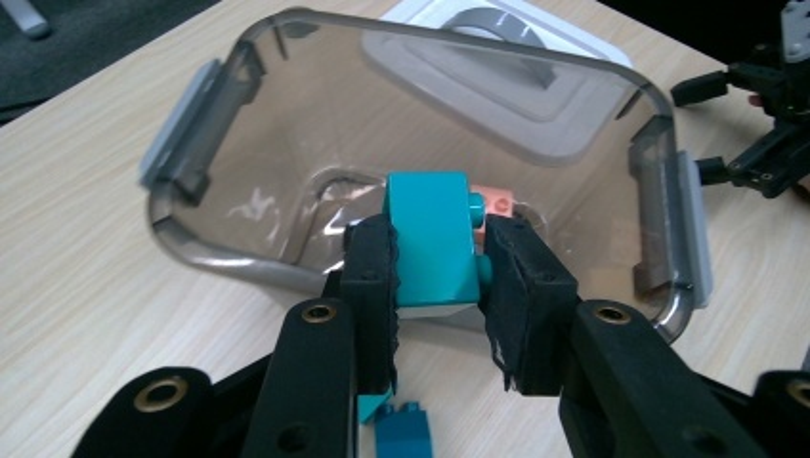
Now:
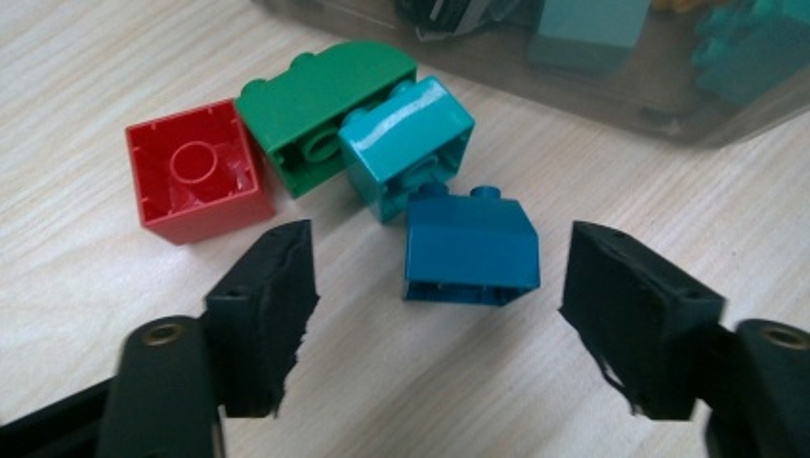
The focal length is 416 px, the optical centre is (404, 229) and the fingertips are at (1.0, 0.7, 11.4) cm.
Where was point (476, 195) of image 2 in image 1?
[405, 409]
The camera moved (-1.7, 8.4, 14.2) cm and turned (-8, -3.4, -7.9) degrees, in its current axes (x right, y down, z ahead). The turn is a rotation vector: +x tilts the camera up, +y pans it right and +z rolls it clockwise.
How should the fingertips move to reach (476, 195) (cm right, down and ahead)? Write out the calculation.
Match in image 1: (405, 409)
Lens distortion: small
With the camera's turn undone = (405, 409) rotated by (8, 3.4, 7.9) degrees = (409, 344)
Disparity in y = 344 − 195 = 149 px
Pixels from centre = 344 − 229 = 115 px
Depth = (focal length × move down − pixels from centre × move ahead) ÷ disparity = (416 × 8.4 − 115 × 14.2) ÷ 149 = (3494.4 − 1633) ÷ 149 = 1861.4 ÷ 149 = 12.5 cm
Right of the camera = (x − centre x) × depth ÷ focal length = (476 − 404) × 12.5 ÷ 416 = 2.2 cm
Down from the camera = (y − centre y) × depth ÷ focal length = (195 − 229) × 12.5 ÷ 416 = -1.0 cm
From the fingertips = (right, down, depth) − fingertips = (2.2, -1.0, 12.5) − (1.0, 0.7, 11.4) = (1.2, -1.7, 1.1) cm
Between the fingers? no
